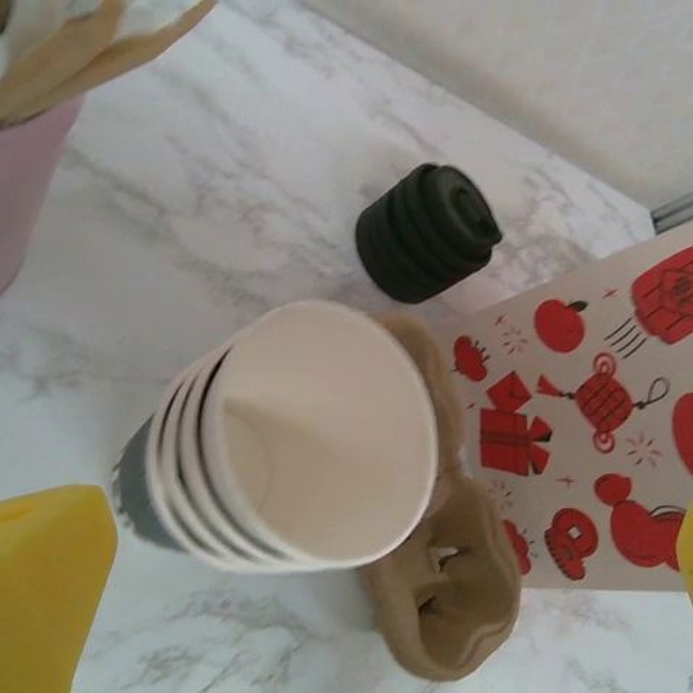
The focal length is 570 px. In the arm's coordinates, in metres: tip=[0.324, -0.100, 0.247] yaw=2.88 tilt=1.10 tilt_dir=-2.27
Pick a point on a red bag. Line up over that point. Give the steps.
Red bag: pixel (683, 361)
Where the gripper would land: (75, 565)
Error right in the image: about 0.256 m
Error up in the image: about 0.116 m
Image right, in the arm's axes = (cos(yaw), sin(yaw)) = (cos(2.88), sin(2.88)) = (-0.966, 0.259)
Image up, in the arm's axes = (-sin(yaw), cos(yaw)) = (-0.259, -0.966)
Move = error right * image right + error up * image up = 0.256 * (-0.966, 0.259) + 0.116 * (-0.259, -0.966) = (-0.277, -0.046) m
Goal = tip + move = (0.324, -0.100) + (-0.277, -0.046) = (0.047, -0.146) m
Distance to move = sqrt((-0.277)^2 + (-0.046)^2) = 0.281 m
Already lined up (within 0.02 m)? 0.281 >= 0.02, so no
